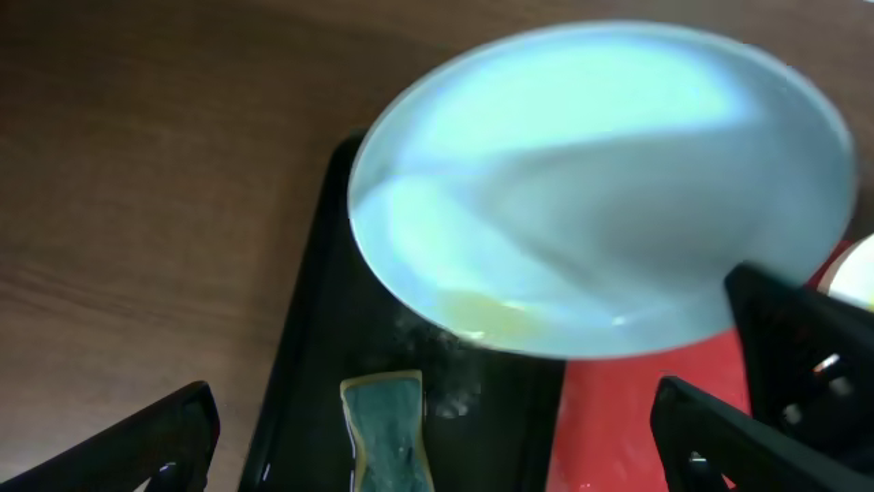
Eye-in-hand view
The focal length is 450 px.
Centering the tool tip on the tray at (353, 335) calls for a sideways translation of 6.2 centimeters left.
The along-axis distance from the fingertips to the tray at (353, 335) works out to 19.1 centimeters.
